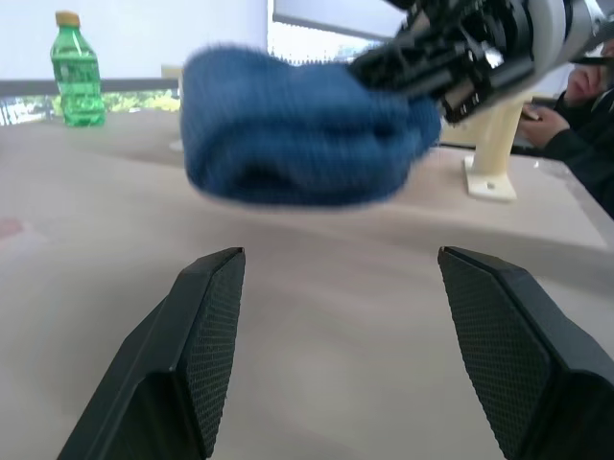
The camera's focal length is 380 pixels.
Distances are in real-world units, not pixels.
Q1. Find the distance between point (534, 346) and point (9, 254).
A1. 25.6 cm.

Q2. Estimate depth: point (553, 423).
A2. 6.0 cm.

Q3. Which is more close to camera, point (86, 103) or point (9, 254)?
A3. Point (9, 254).

